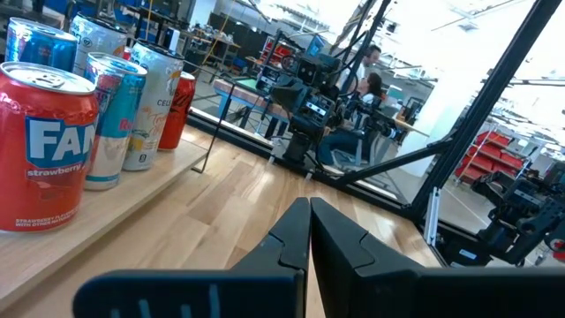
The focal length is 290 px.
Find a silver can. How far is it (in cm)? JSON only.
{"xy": [160, 61], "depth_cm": 31.9}
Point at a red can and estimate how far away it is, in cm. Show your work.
Position in the image: (183, 97)
Endpoints: (167, 149), (190, 74)
Size in the image = √((190 - 167)² + (149 - 74)²) = 78 px
True size ≈ 12.3 cm
Depth = focal length × true size / size in the image = 290 × 12.3 / 78 = 45.7 cm
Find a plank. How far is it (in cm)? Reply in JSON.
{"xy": [36, 253], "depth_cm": 21.2}
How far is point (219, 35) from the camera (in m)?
4.375
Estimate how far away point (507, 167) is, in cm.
424.4
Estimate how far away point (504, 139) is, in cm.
421.2
